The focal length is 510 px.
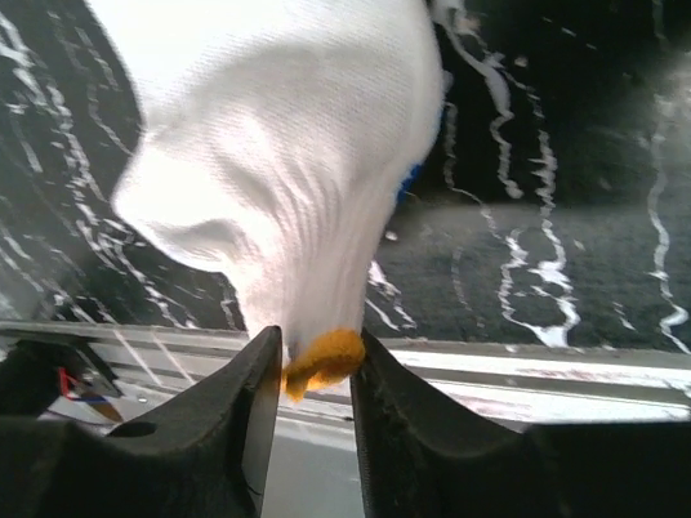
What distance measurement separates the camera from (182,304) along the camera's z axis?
0.950 feet

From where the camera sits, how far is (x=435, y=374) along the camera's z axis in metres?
0.22

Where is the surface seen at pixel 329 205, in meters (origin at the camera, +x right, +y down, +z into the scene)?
(-0.005, -0.016, 0.155)

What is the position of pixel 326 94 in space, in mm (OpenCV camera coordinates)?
(-5, -47, 145)

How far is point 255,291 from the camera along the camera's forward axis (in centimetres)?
17.4

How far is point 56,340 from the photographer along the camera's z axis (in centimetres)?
42.5

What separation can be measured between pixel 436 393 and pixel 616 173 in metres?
0.08

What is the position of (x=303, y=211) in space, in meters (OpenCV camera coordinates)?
(-0.013, -0.015, 0.158)

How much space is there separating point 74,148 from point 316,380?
0.18 metres

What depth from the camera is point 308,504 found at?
1.298ft

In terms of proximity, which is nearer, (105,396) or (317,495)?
(317,495)

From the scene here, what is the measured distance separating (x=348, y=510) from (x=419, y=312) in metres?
0.23

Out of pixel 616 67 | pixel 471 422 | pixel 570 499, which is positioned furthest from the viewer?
pixel 616 67

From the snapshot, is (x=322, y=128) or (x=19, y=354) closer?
(x=322, y=128)

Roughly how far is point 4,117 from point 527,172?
25.2 centimetres

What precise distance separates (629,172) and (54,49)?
0.689 ft

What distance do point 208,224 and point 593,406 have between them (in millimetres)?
157

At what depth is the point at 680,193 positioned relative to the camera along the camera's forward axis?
129 mm

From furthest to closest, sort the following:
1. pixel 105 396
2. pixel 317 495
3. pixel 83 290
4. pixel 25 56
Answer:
pixel 105 396, pixel 317 495, pixel 83 290, pixel 25 56

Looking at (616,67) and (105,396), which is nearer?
(616,67)

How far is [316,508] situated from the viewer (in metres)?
0.39

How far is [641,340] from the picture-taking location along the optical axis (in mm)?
162

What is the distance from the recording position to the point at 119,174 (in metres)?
0.23
